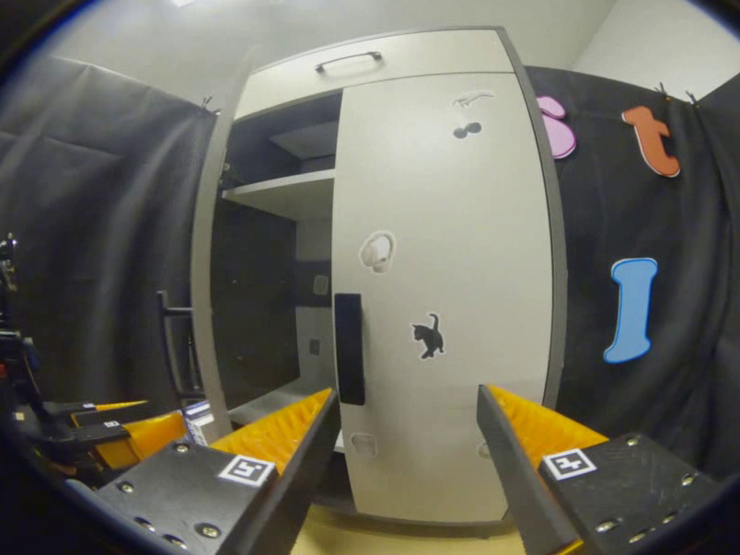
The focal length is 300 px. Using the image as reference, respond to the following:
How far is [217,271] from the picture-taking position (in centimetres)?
47.6

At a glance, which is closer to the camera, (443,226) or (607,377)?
(443,226)

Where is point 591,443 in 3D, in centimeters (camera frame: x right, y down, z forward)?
(8.0, 7.3, 7.1)

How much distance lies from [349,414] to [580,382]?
0.621 metres

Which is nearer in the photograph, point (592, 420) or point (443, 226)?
point (443, 226)

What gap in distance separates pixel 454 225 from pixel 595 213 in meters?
0.506

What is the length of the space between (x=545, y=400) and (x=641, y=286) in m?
0.533

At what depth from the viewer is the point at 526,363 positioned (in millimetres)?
297

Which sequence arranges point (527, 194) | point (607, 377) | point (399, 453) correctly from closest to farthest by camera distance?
1. point (527, 194)
2. point (399, 453)
3. point (607, 377)

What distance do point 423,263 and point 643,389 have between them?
83.9cm

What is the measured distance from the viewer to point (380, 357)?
0.354 meters

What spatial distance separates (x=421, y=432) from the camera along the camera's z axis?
1.118 ft

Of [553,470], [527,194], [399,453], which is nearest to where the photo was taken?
[553,470]

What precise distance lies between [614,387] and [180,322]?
3.996ft

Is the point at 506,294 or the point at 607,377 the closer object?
the point at 506,294

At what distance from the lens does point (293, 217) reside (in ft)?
2.220

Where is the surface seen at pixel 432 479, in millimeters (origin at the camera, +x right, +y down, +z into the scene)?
(80, 346, 339)

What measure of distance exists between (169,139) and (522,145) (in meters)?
0.908

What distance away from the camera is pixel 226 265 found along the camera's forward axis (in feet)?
1.639

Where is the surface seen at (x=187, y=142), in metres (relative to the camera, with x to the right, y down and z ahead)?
(-0.584, -0.460, 0.700)

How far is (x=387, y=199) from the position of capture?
0.346 meters

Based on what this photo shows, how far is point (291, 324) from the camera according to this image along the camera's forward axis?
2.288 feet

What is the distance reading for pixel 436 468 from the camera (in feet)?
1.103
